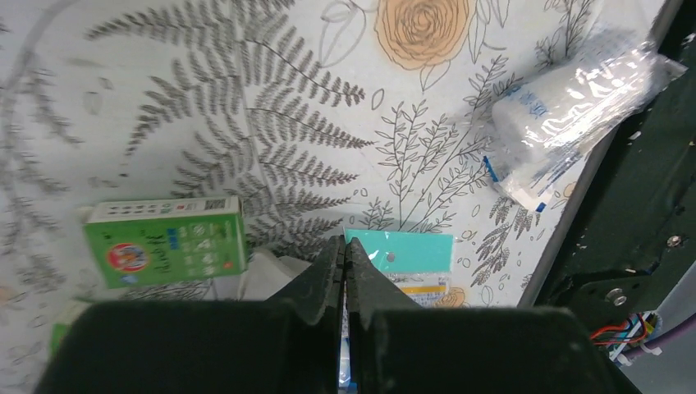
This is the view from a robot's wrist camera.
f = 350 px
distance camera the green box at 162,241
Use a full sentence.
The photo places the green box at 162,241 at a depth of 0.145 meters.
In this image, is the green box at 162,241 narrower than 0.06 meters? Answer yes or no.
yes
